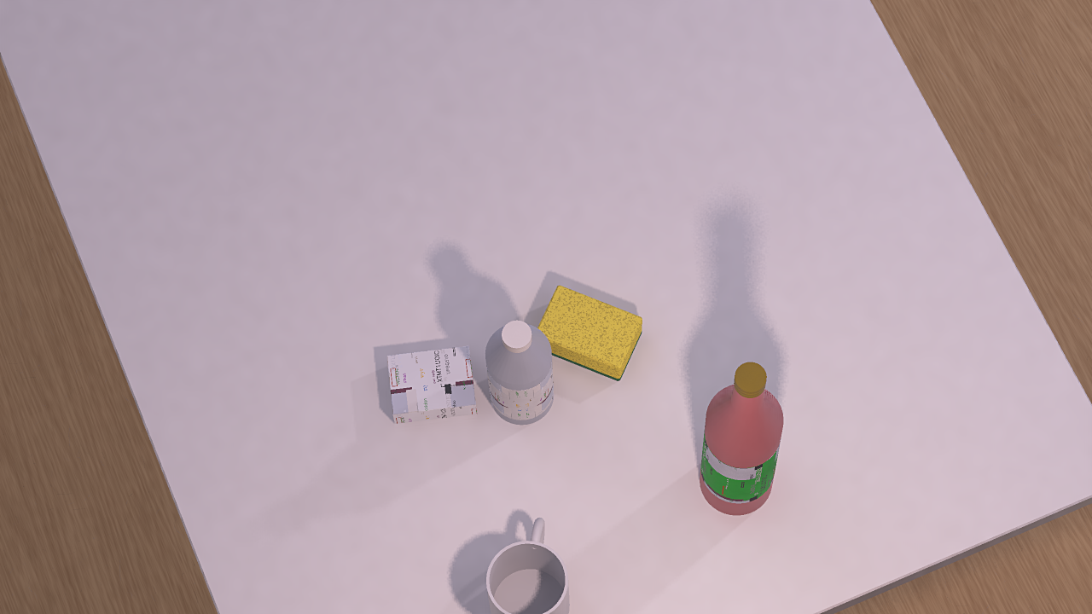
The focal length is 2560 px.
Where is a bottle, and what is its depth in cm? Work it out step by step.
Location: (519, 373)
Edges: (487, 374), (552, 370)
Span in pixels = sqrt((552 - 487)^2 + (374 - 370)^2) = 65 px
True span ≈ 6.6 cm
Distance from the camera = focal length * true span / span in pixels = 2560 * 6.6 / 65 = 259.9 cm
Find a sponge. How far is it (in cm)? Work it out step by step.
Location: (590, 333)
Edges: (543, 314), (633, 350)
Span in pixels = sqrt((633 - 543)^2 + (350 - 314)^2) = 97 px
True span ≈ 10.2 cm
Distance from the camera = focal length * true span / span in pixels = 2560 * 10.2 / 97 = 269.2 cm
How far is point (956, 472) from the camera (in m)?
2.667
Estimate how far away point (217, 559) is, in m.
2.648
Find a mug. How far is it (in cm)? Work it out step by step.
Location: (528, 578)
Edges: (490, 565), (565, 565)
Span in pixels = 565 - 490 = 75 px
True span ≈ 7.6 cm
Distance from the camera = focal length * true span / span in pixels = 2560 * 7.6 / 75 = 259.4 cm
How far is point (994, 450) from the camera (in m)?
2.675
